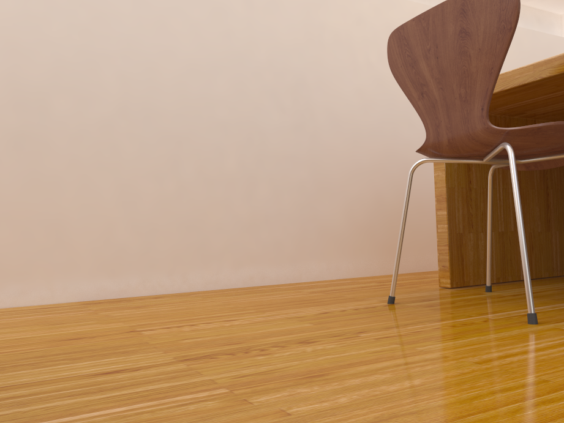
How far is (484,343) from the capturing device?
0.87 meters

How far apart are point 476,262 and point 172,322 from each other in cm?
101

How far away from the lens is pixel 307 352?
2.77 feet

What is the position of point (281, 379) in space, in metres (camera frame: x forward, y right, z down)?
(0.70, 0.00, 0.22)

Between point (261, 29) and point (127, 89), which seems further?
point (261, 29)

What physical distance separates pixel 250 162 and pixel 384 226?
0.67 metres

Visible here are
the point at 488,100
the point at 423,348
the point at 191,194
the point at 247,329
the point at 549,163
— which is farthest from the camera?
the point at 191,194

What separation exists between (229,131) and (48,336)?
108cm

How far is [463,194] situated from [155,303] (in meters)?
1.00

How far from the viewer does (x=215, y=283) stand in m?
1.91

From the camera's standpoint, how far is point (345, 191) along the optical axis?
2.20 metres

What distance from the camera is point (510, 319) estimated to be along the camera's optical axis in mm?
1074

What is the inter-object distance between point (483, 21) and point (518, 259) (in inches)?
38.2

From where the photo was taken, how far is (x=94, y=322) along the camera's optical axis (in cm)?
124

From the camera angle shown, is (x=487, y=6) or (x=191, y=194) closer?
(x=487, y=6)

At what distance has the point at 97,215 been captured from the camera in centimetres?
173

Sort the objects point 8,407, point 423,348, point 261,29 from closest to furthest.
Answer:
point 8,407 → point 423,348 → point 261,29

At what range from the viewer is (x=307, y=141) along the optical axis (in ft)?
6.98

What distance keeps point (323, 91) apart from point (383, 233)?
64 cm

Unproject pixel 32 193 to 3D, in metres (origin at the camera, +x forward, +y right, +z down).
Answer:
(1.65, -0.75, -0.06)

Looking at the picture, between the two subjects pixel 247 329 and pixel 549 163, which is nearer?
pixel 247 329

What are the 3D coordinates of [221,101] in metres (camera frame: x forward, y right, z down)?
(1.96, -0.22, -0.40)

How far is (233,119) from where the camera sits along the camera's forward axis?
6.50 feet
